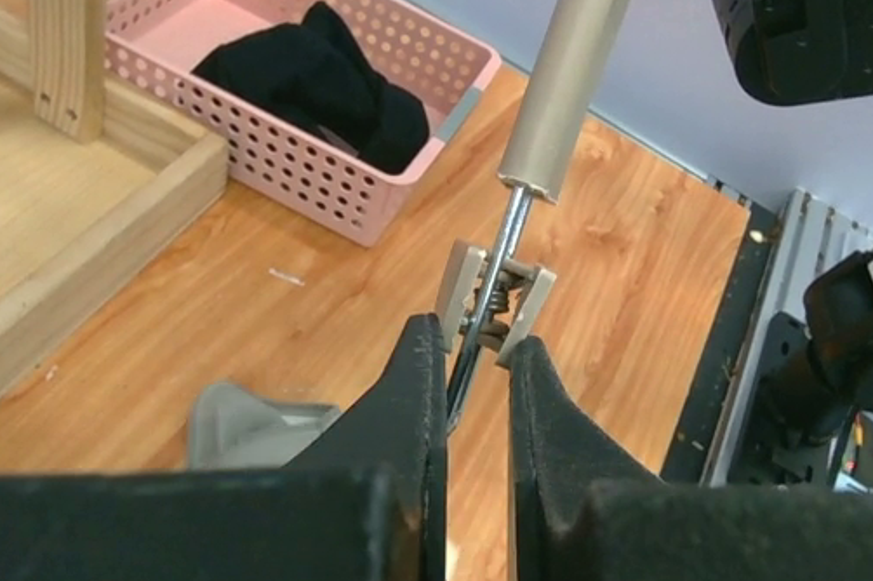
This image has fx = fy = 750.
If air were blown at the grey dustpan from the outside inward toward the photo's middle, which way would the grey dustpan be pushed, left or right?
Right.
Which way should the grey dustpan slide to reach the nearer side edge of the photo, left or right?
Left.
